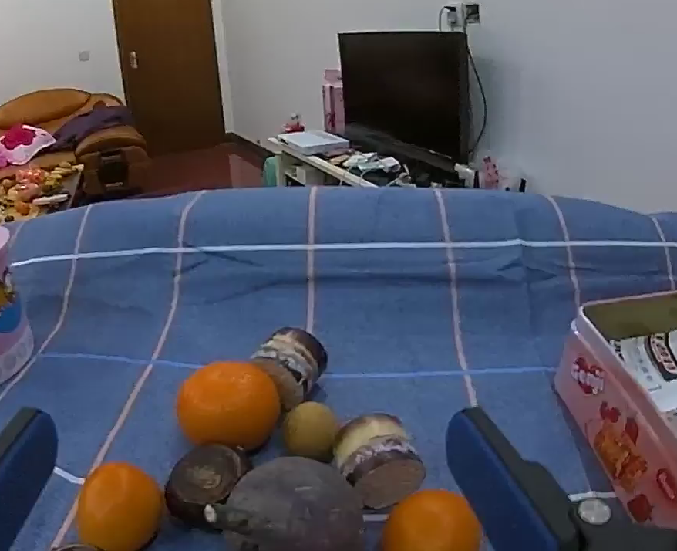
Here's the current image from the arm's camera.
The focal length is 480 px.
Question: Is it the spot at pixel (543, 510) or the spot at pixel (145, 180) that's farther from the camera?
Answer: I'd go with the spot at pixel (145, 180).

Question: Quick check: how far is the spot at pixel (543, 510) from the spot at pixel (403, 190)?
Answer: Close to 28.3 cm.

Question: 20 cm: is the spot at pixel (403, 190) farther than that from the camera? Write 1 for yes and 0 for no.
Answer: 1

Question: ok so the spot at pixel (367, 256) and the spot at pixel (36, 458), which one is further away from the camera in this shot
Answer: Looks like the spot at pixel (367, 256).

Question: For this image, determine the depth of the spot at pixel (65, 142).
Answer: Roughly 283.3 cm from the viewpoint.

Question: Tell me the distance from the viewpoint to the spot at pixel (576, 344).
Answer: Close to 22.3 cm.

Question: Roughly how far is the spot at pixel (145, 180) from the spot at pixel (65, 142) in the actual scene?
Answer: 66.6 cm

